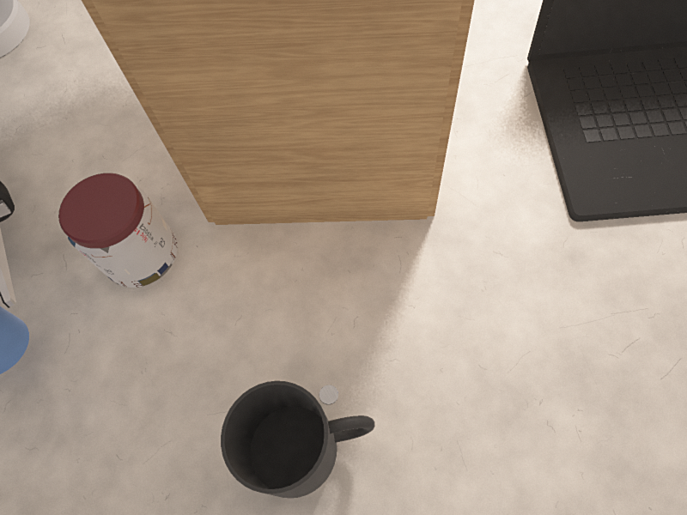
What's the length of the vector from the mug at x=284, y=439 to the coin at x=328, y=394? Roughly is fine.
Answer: Best guess: 0.06 m.
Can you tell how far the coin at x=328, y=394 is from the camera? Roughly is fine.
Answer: I'd say 0.52 m.
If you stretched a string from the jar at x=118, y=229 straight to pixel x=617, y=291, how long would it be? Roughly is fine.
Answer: approx 0.49 m
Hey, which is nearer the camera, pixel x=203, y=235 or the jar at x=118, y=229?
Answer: The jar at x=118, y=229, it seems.
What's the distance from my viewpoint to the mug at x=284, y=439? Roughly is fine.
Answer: It's roughly 0.50 m from the lens.
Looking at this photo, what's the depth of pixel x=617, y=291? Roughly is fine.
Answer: That's 0.55 m.
